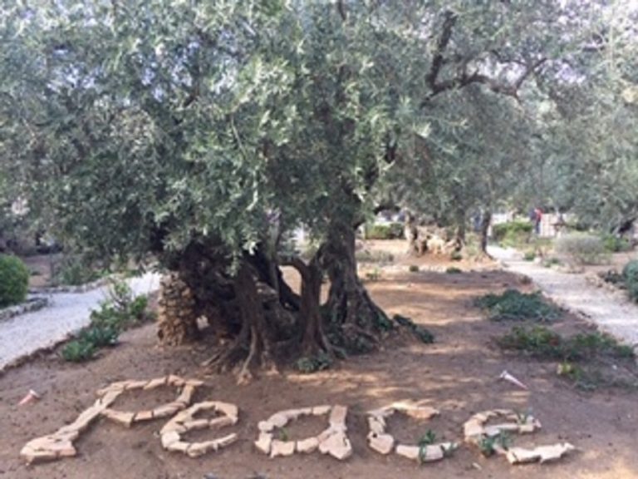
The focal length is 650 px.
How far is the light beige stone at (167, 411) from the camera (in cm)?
504.7
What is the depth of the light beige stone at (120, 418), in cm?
494.7
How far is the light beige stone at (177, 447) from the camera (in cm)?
438.7
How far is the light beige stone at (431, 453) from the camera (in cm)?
427.3
